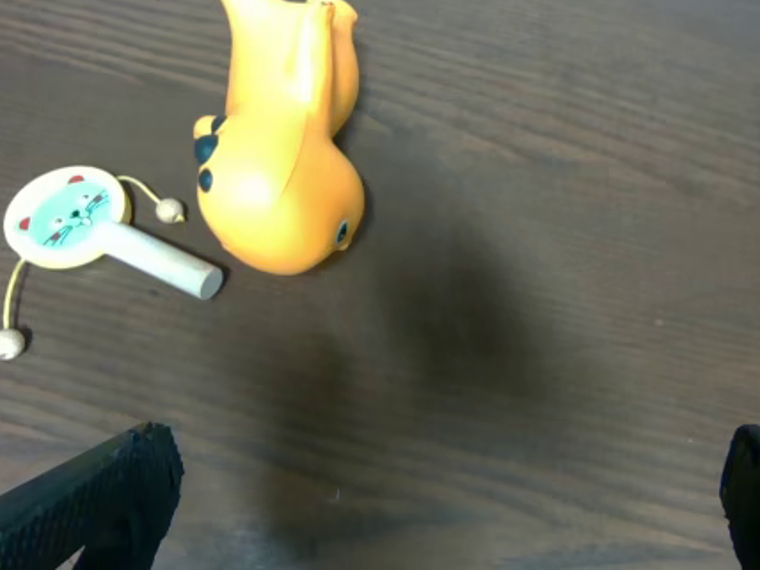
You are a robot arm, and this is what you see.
Tell me if the tool tip is pointed at the yellow duck toy at (279, 178) with no more than 0.034 m of miss.
no
Is the small round rattle at (70, 212) to the gripper's left or to its right?
left
Would a 0.3 m advance of the TCP along its approach vector fall short of the small round rattle at (70, 212)?
no
